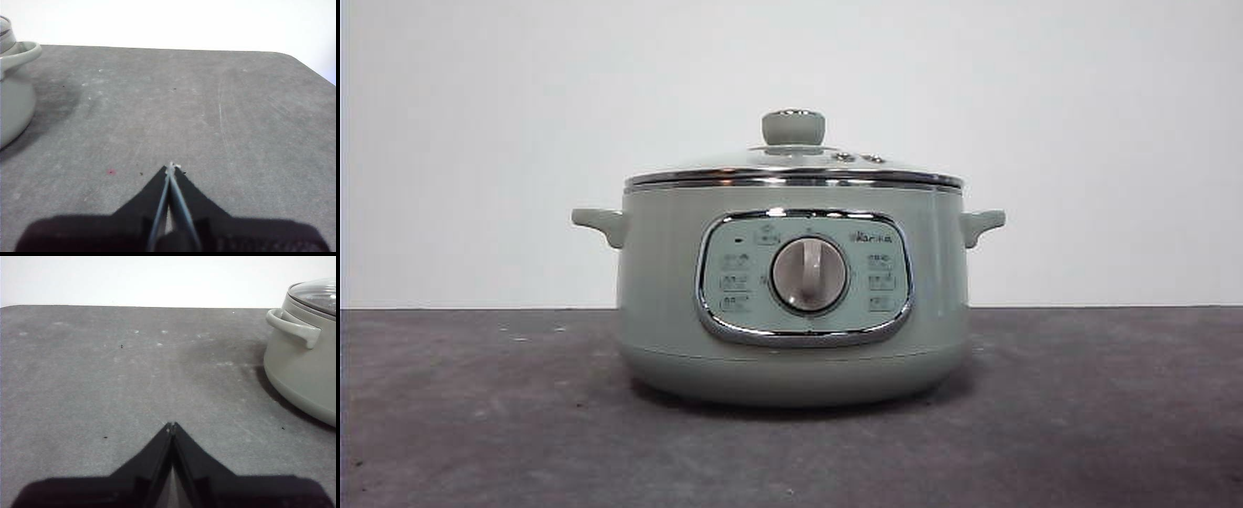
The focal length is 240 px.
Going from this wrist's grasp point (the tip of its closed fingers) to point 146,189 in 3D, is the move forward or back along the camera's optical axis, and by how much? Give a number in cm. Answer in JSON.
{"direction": "back", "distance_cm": 2.6}

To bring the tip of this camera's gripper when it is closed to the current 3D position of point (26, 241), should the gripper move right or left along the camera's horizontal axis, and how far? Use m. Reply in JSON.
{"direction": "left", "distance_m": 0.033}

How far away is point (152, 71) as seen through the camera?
22.15 inches

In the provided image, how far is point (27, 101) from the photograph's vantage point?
0.32 m

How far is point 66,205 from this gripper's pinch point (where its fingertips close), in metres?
0.17

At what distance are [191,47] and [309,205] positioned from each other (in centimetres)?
55.4

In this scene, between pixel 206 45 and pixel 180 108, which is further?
pixel 206 45

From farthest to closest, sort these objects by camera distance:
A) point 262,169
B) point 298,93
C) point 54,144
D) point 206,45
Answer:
point 206,45, point 298,93, point 54,144, point 262,169

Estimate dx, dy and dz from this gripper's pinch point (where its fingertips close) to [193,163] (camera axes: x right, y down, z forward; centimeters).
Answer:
(2.7, 1.9, 18.2)

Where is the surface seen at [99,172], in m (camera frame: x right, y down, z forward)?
(-0.088, 0.056, 0.285)

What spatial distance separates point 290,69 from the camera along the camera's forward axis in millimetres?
623

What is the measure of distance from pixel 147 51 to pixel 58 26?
25.4cm

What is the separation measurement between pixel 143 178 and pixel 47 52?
52.5 cm

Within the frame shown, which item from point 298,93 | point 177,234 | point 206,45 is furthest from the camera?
point 206,45

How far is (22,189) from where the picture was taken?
25.9 cm

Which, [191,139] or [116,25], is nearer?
[191,139]

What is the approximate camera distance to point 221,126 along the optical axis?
14.94 inches

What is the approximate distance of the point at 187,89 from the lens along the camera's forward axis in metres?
0.48

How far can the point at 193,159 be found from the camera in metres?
0.31

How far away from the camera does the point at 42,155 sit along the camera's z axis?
30.3 centimetres

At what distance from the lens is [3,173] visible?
0.28 metres

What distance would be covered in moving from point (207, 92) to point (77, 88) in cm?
25.9

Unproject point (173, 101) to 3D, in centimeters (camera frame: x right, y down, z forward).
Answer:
(0.3, -4.5, 44.3)

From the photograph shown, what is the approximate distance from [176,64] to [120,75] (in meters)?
0.15

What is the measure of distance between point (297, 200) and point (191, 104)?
233mm

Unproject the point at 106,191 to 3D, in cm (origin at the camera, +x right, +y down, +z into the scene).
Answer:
(-7.2, 7.4, 26.1)

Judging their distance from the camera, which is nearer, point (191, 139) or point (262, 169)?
point (262, 169)
